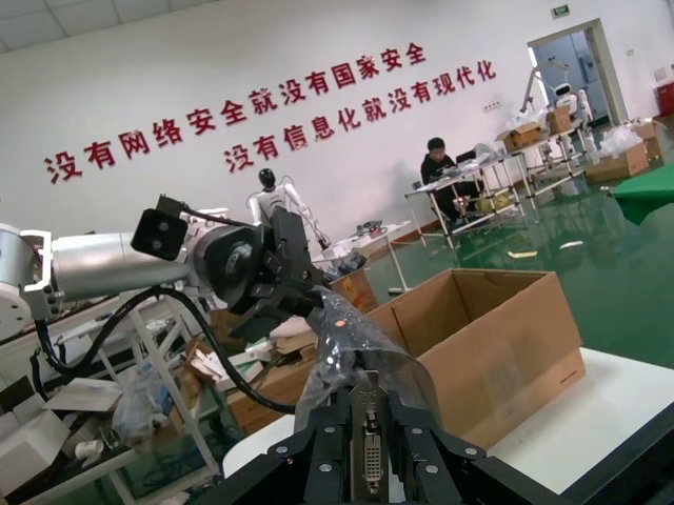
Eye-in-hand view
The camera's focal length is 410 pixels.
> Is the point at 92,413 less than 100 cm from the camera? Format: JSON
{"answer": false}
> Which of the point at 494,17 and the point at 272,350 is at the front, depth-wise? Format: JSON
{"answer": "point at 272,350"}
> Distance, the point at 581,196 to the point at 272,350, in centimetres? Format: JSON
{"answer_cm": 371}
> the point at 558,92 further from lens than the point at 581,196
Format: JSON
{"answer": true}
